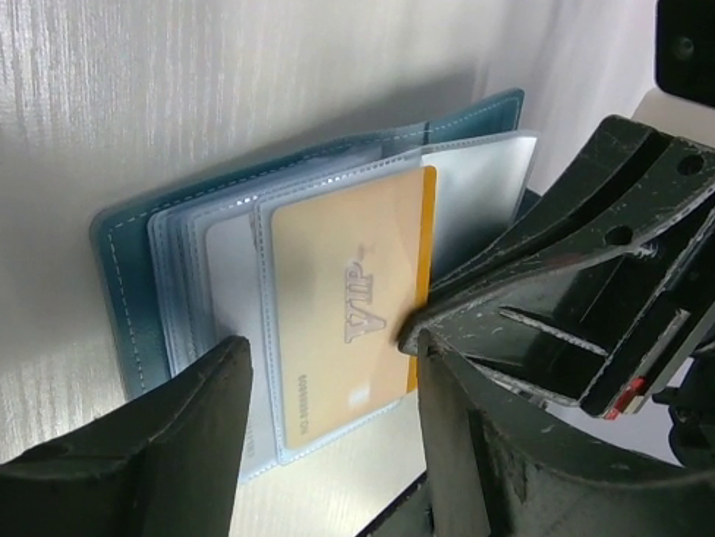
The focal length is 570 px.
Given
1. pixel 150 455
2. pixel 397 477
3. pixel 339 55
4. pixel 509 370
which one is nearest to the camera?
pixel 150 455

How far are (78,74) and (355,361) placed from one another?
0.381 ft

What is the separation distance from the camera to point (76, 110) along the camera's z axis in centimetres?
10.4

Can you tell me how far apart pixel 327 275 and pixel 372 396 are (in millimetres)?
56

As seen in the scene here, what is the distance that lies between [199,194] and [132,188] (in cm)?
1.8

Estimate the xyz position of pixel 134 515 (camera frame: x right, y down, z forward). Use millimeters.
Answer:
(-26, 28, 64)

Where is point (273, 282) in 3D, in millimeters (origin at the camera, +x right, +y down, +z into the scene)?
(-22, 4, 150)

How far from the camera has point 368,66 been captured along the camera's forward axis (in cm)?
16.6

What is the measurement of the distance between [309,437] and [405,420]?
0.137 meters

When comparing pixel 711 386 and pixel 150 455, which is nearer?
pixel 150 455

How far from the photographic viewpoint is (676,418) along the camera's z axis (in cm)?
29.0

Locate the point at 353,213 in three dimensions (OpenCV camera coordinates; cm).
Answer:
(-0.1, -1.5, 15.8)

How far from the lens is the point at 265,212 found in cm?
13.9

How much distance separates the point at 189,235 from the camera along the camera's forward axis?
130mm

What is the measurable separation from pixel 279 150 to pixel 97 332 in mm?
65

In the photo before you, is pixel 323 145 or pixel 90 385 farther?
pixel 323 145

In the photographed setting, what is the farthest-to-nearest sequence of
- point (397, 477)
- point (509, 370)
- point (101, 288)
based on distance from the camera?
1. point (397, 477)
2. point (509, 370)
3. point (101, 288)

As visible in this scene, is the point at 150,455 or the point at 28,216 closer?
the point at 150,455

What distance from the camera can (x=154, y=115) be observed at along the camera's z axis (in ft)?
0.386

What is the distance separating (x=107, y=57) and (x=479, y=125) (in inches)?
5.75

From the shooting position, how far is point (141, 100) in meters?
0.114

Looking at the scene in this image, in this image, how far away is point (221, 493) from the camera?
112 millimetres

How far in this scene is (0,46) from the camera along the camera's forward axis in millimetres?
90
